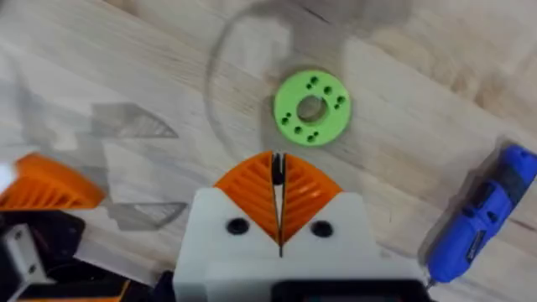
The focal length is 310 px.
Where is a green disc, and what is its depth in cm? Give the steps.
Location: (310, 84)
Edges: (273, 108), (350, 108)
Size in the image = 350 - 273 = 77 px
Physical size ~ 8.8 cm
Distance = focal length * physical size / size in the image = 310 * 8.8 / 77 = 35.4 cm
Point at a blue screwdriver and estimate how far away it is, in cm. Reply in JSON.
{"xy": [474, 226], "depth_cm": 38.9}
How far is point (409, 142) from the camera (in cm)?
39.0
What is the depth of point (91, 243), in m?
0.44
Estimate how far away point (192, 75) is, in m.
0.36
